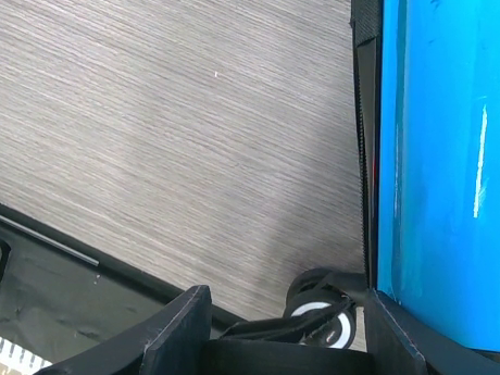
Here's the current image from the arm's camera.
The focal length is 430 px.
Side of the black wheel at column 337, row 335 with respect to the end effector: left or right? Right
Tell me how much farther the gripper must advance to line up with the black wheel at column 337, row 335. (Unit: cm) About 6.4 cm
